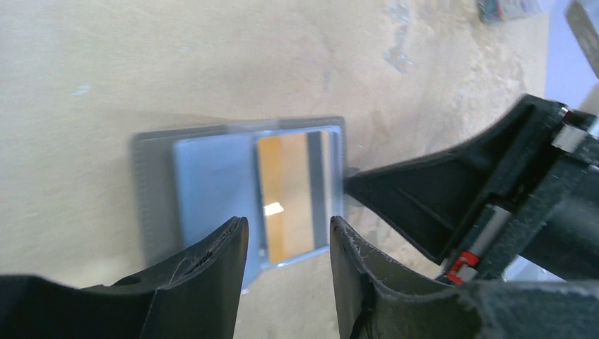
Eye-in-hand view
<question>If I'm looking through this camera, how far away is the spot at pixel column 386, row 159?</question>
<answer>27.6 centimeters or so.</answer>
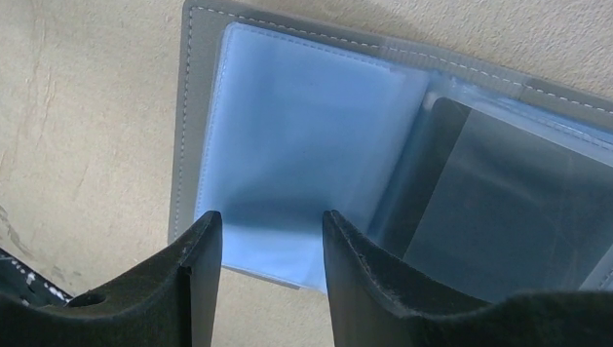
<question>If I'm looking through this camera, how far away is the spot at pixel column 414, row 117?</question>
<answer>13.7 centimeters or so.</answer>
